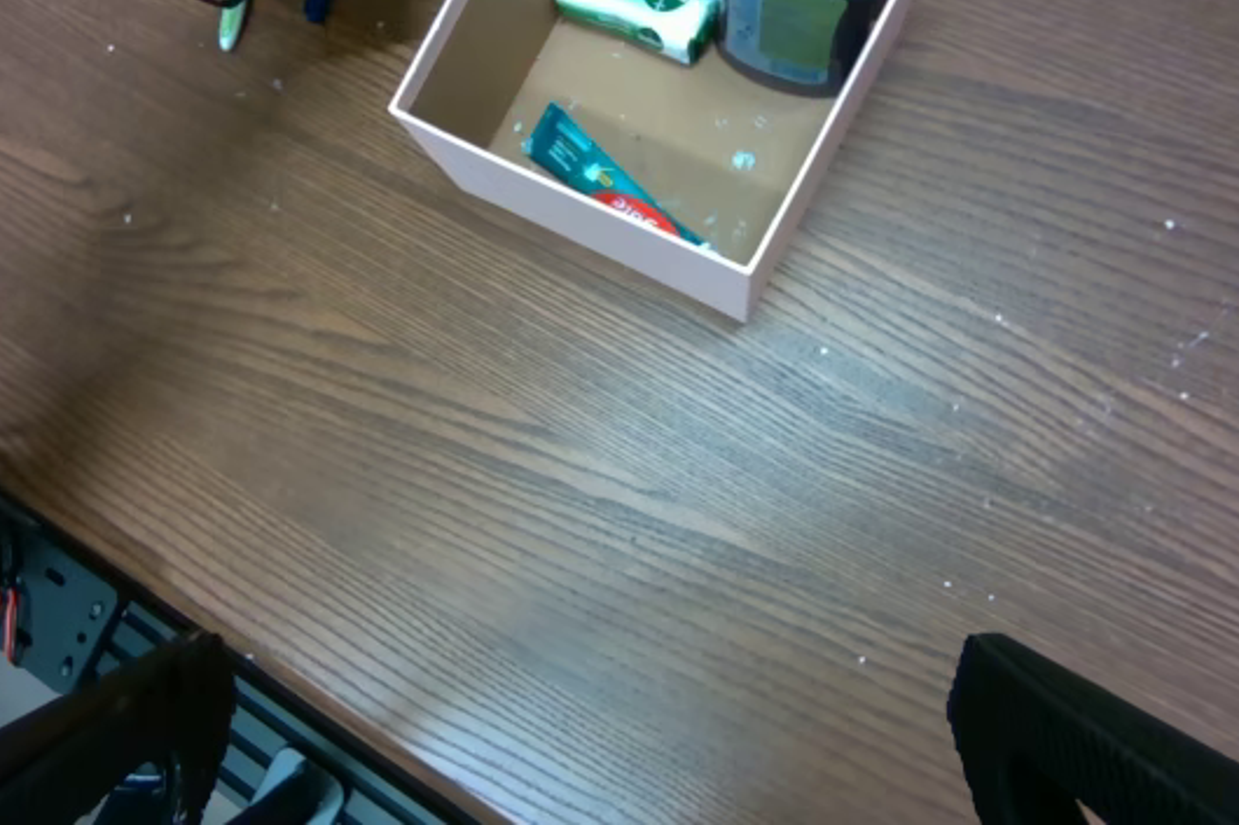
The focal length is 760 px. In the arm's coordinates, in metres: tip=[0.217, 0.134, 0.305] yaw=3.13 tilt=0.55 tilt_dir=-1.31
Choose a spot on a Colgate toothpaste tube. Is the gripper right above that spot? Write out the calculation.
Colgate toothpaste tube: pixel (564, 148)
Going straight down, the gripper lands at: (683, 526)
Offset right in the image ≈ -0.063 m
Offset up in the image ≈ 0.211 m
Image right, in the arm's axes = (cos(yaw), sin(yaw)) = (cos(3.13), sin(3.13)) = (-1.000, 0.012)
Image up, in the arm's axes = (-sin(yaw), cos(yaw)) = (-0.012, -1.000)
Move = offset right × image right + offset up × image up = -0.063 × (-1.000, 0.012) + 0.211 × (-0.012, -1.000) = (0.060, -0.212) m
Goal = tip + move = (0.217, 0.134) + (0.060, -0.212) = (0.277, -0.078) m
Length of the move = √(0.060² + (-0.212)²) = 0.220 m
Lined up (within 0.02 m)? 0.220 ≥ 0.02, so no
